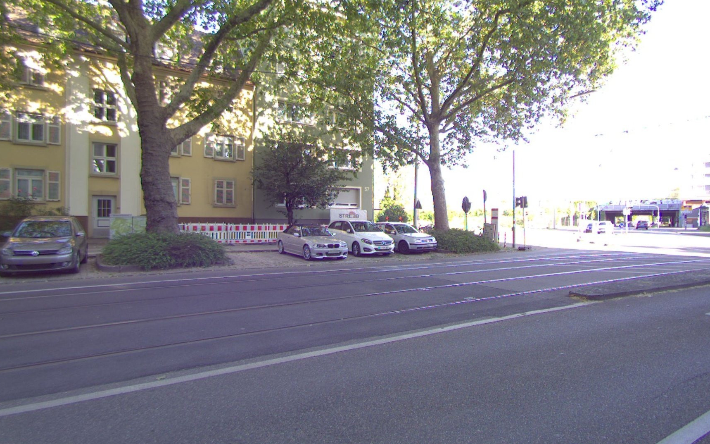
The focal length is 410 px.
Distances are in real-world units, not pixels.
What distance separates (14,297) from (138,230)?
665 cm

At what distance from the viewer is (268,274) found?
33.7 feet

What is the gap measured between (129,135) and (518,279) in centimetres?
2300

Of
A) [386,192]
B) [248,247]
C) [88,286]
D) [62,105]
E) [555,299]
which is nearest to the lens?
[555,299]

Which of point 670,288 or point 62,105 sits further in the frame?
point 62,105

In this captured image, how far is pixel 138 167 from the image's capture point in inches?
550

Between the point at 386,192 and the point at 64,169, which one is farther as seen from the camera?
the point at 386,192

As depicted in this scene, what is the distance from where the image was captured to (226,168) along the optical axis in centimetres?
2707

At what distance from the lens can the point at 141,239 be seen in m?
13.3

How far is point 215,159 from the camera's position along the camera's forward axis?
26.7 meters

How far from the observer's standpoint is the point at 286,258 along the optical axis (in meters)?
15.4

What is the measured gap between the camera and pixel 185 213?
25678 millimetres

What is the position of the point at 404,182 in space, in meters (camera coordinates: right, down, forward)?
(7.86, -5.90, 63.93)

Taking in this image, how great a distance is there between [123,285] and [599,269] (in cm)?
1225

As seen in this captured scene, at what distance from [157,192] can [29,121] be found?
1365 centimetres

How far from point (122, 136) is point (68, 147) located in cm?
269

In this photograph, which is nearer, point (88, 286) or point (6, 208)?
point (88, 286)

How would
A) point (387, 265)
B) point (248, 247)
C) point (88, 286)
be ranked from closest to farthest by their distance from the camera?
point (88, 286), point (387, 265), point (248, 247)

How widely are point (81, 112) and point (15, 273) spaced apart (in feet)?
48.4

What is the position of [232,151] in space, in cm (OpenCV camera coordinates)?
(-824, -455, 2730)

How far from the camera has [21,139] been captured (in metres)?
21.2

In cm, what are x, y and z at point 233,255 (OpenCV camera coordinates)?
(-474, 126, 1588)

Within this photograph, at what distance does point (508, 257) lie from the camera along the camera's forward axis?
15236 mm
